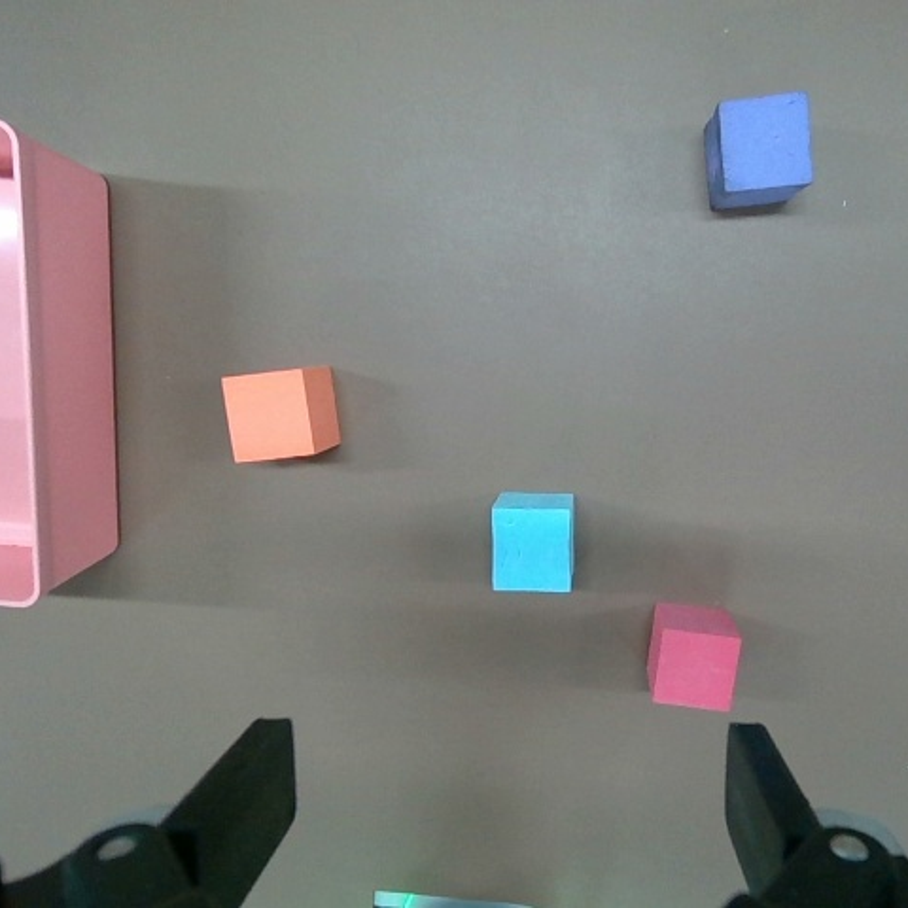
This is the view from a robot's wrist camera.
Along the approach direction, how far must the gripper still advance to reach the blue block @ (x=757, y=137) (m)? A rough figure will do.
0.34m
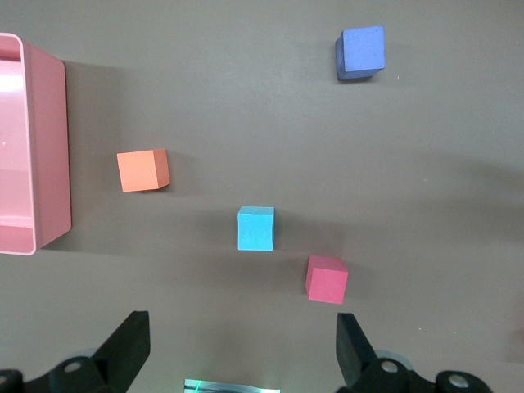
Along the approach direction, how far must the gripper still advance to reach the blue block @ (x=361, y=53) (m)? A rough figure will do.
0.32m
